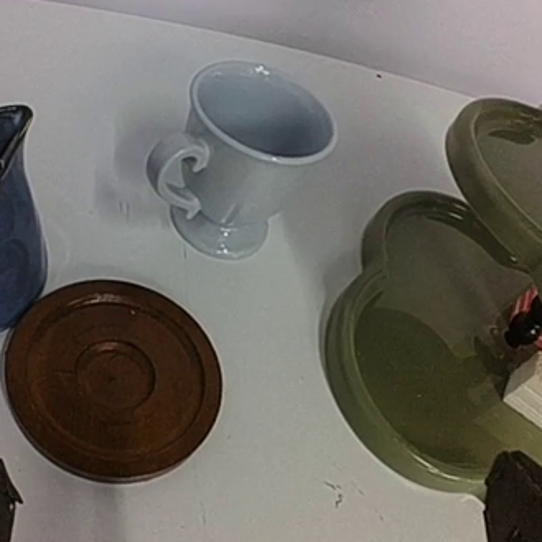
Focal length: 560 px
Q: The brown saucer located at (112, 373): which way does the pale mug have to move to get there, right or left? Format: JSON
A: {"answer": "left"}
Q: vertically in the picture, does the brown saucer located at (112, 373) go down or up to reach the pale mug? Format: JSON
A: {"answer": "up"}
